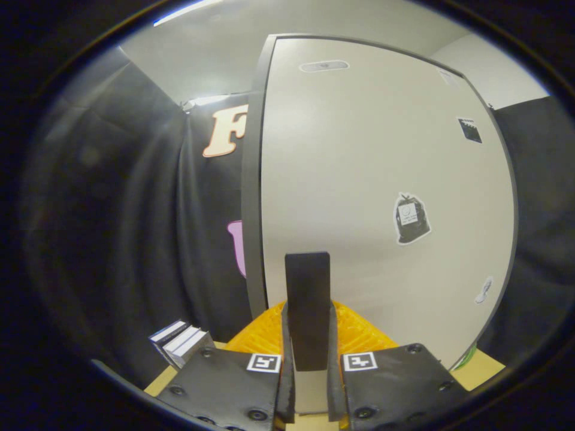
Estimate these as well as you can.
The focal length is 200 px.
Input: Find the depth of point (224, 282).
[A] 33.1 cm
[B] 65.4 cm
[C] 46.5 cm
Output: [B] 65.4 cm
Input: What's the camera's distance to point (386, 129)?
[A] 22.1 cm
[B] 7.4 cm
[C] 10.6 cm
[D] 15.3 cm
Output: [D] 15.3 cm
Input: Work out how far point (435, 334) is from the camera's viewpoint.
[A] 25.1 cm
[B] 13.6 cm
Output: [B] 13.6 cm
